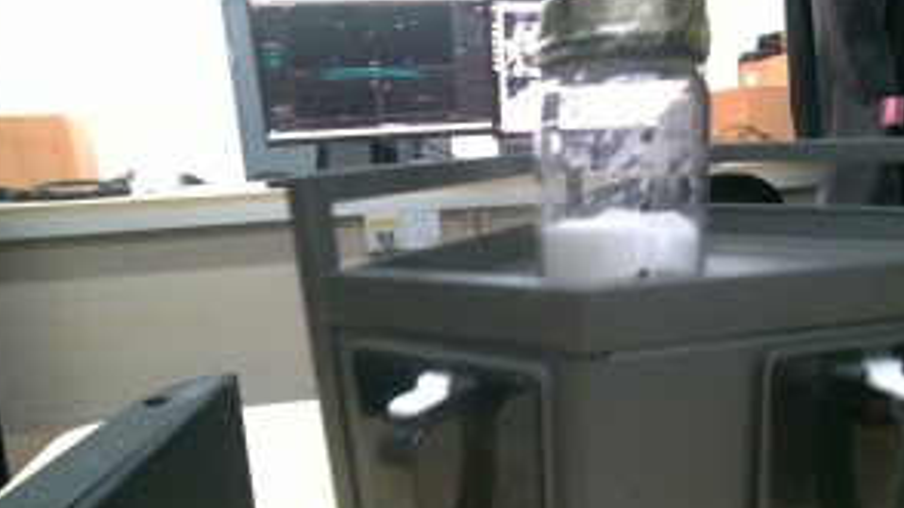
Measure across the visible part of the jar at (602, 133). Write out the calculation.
True size: about 4.8 cm
Edges: (536, 133), (705, 133)
Apparent size = 705 - 536 = 169 px
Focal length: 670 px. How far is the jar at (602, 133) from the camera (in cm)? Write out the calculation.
Distance from the camera = focal length * true size / apparent size = 670 * 4.8 / 169 = 19.0 cm
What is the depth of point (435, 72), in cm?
181.0
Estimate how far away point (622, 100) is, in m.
0.181
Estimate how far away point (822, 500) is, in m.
0.180
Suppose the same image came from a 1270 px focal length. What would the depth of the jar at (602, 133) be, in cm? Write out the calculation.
Distance from the camera = focal length * true size / apparent size = 1270 * 4.8 / 169 = 36.1 cm
